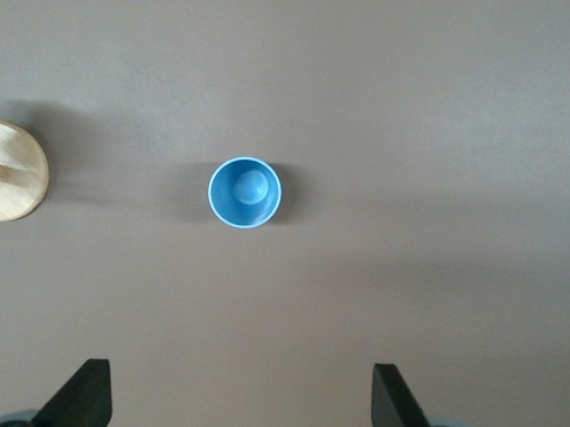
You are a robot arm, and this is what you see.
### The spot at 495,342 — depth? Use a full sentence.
The spot at 495,342 is at a depth of 0.629 metres.

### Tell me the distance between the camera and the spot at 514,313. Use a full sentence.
The distance from the camera to the spot at 514,313 is 0.624 metres.

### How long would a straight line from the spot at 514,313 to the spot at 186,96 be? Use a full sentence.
Taking depth into account, the spot at 514,313 and the spot at 186,96 are 0.535 metres apart.

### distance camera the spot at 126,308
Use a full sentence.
The camera is separated from the spot at 126,308 by 0.609 metres.

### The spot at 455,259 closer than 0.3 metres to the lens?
No.

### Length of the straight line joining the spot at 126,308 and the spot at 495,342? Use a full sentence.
The distance of the spot at 126,308 from the spot at 495,342 is about 0.519 metres.

